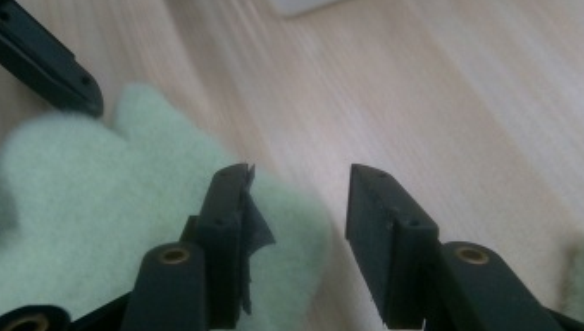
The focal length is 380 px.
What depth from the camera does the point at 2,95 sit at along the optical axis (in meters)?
0.144

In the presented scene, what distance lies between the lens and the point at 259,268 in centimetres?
11.0

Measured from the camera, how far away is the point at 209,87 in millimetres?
146

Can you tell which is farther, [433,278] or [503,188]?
[503,188]

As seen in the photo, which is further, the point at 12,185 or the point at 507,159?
the point at 507,159

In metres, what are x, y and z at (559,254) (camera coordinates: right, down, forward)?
(0.084, 0.028, 0.123)

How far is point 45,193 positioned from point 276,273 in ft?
0.239

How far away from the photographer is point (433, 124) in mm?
140

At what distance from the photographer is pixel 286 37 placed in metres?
0.155

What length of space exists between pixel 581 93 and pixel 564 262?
65mm

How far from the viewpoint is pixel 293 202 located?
128mm

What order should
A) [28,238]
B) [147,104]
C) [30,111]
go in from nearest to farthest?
[28,238] < [147,104] < [30,111]

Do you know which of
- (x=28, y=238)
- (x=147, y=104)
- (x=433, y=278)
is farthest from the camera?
(x=147, y=104)

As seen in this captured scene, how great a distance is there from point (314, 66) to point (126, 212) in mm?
92

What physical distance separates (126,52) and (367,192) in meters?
0.120

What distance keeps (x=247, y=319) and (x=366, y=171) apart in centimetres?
5.6

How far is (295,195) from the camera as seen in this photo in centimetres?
12.9

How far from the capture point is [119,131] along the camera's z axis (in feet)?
0.366

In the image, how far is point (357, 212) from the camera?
0.312 feet

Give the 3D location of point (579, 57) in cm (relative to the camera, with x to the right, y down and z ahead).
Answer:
(11.0, -4.1, 15.1)

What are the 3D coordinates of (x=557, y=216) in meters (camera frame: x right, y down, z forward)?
(0.086, 0.017, 0.128)

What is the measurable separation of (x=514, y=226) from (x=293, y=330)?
7.9cm

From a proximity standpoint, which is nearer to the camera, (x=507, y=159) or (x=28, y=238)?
(x=28, y=238)
